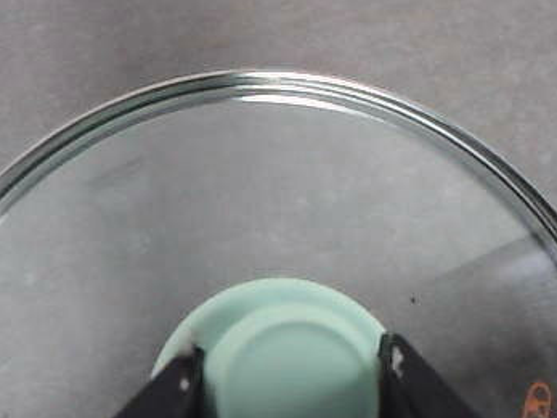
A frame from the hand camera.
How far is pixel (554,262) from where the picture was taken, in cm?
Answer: It's about 16.0 centimeters away.
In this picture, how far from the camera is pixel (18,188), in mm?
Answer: Maybe 158 millimeters.
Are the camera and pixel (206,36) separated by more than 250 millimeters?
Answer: yes
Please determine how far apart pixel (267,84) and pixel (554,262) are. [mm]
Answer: It's about 76 millimeters.
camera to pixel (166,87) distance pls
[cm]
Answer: It's about 16.4 centimeters away.
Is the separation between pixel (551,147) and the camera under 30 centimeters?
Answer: no
